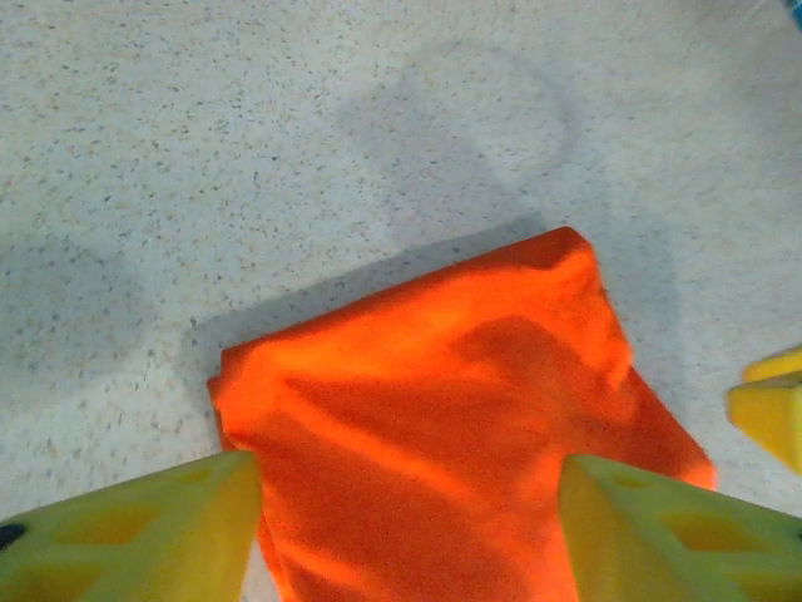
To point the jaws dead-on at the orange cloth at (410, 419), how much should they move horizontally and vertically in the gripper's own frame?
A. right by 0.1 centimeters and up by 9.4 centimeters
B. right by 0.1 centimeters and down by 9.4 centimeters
B
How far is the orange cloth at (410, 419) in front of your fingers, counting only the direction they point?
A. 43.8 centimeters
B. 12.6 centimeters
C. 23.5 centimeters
B
